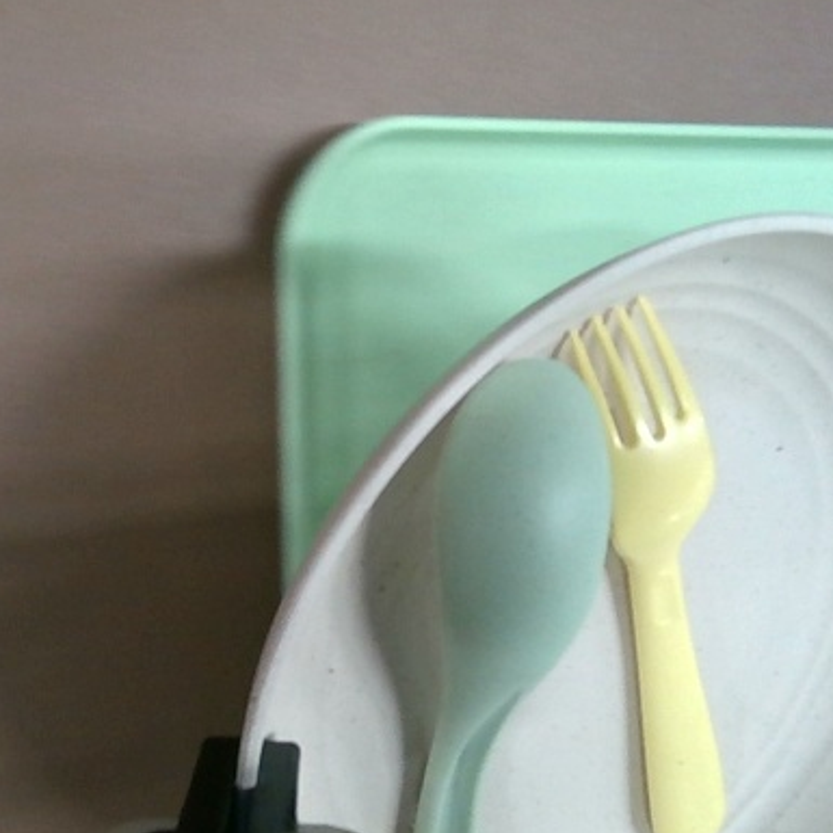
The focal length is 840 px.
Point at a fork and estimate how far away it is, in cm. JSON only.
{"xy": [648, 403], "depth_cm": 15.9}
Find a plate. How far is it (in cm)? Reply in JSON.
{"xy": [829, 349], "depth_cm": 17.2}
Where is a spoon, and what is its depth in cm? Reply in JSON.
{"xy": [522, 511], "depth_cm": 14.6}
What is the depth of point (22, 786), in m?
0.24
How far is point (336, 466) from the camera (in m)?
0.24
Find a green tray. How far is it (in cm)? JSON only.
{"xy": [427, 226], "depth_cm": 23.1}
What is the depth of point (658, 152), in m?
0.25
